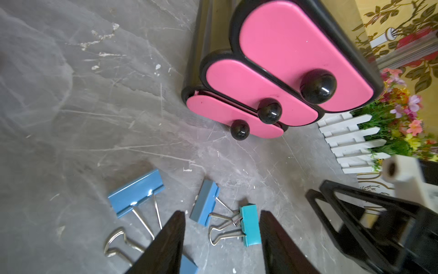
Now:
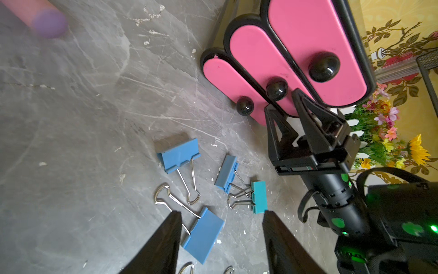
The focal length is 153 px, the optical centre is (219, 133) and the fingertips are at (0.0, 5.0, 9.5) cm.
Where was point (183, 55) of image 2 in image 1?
[144, 74]
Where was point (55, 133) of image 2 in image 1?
out of view
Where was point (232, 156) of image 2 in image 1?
[210, 182]
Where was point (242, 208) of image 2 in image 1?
[229, 241]
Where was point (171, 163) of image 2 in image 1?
[124, 204]
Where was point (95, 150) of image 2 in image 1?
[22, 203]
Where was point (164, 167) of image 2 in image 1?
[114, 210]
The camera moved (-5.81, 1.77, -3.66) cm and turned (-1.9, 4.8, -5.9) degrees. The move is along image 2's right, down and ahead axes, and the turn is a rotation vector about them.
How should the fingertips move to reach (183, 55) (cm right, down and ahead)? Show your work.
Same point in image 1: (144, 74)
Lens distortion: small
Without the rotation = (144, 74) rotated by (1.9, -4.8, 5.9) degrees = (133, 57)
Shift in x = 133 − 183 = -50 px
Pixels from centre = 133 − 219 = -86 px
Depth = (focal length × move right − pixels from centre × move ahead) / shift = (153 × (-5.81) − (-86) × (-3.66)) / (-50) = (-888.93 − 314.76) / (-50) = -1203.69 / (-50) = 24.1 cm
Right of the camera ≈ -5.6 cm
Down from the camera ≈ -11.4 cm
Offset = (right, down, depth) − fingertips = (-5.6, -11.4, 24.1) − (0.0, 5.0, 9.5) = (-5.6, -16.4, 14.6) cm
If I closed now, would that point be between the fingertips? no
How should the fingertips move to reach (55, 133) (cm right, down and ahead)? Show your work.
Same point in image 1: out of view, so can't triangulate
Depth by eye ≈ 13.8 cm
Right of the camera = (x − centre x) × depth / focal length = (55 − 219) × 13.8 / 153 = -14.8 cm
Down from the camera = (y − centre y) × depth / focal length = (133 − 133) × 13.8 / 153 = 0.0 cm
Offset = (right, down, depth) − fingertips = (-14.8, 0.0, 13.8) − (0.0, 5.0, 9.5) = (-14.8, -5.0, 4.3) cm
If I closed now, would that point be between the fingertips? no
